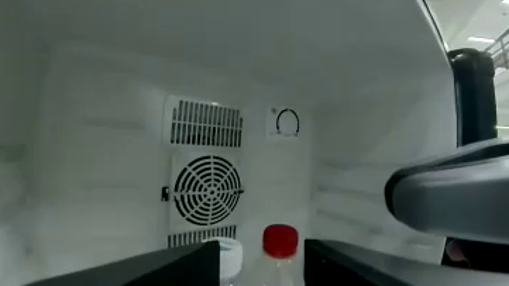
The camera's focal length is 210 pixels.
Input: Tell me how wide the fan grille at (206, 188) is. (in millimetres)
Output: 78 millimetres.
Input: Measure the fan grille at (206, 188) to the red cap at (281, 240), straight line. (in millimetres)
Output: 102 millimetres.
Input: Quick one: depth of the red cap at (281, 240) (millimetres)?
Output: 176 millimetres.
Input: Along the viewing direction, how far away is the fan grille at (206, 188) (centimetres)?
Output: 23.0 centimetres.
